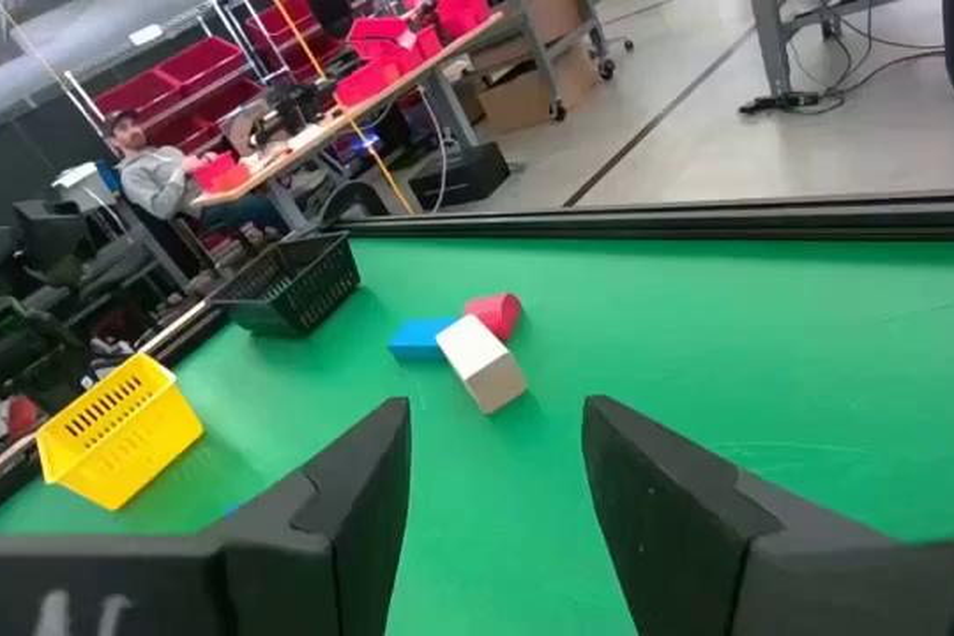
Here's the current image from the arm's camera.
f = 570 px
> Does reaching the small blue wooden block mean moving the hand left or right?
left
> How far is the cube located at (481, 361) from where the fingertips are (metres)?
around 0.216 m
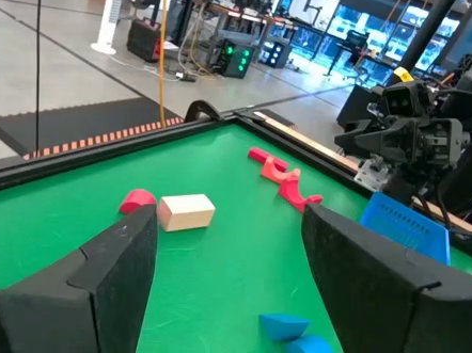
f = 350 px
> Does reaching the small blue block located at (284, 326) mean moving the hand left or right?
right
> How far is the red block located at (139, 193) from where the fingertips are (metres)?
around 0.303 m
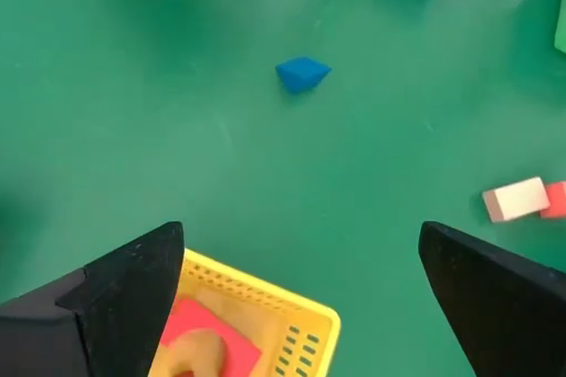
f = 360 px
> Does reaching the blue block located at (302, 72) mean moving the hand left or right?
right
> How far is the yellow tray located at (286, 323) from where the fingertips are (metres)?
around 0.158 m
